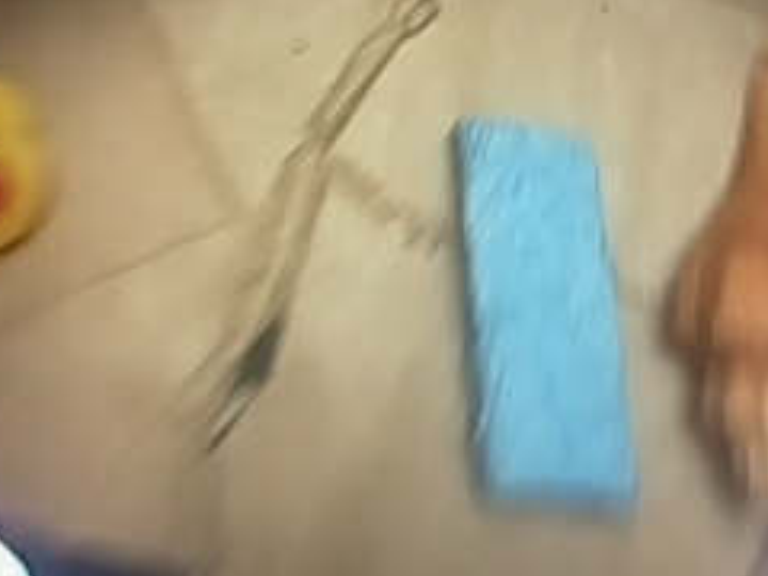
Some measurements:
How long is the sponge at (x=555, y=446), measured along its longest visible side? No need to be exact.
7 centimetres.
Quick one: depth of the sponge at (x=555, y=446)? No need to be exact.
19 centimetres.
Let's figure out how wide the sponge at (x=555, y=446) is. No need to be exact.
3 centimetres.
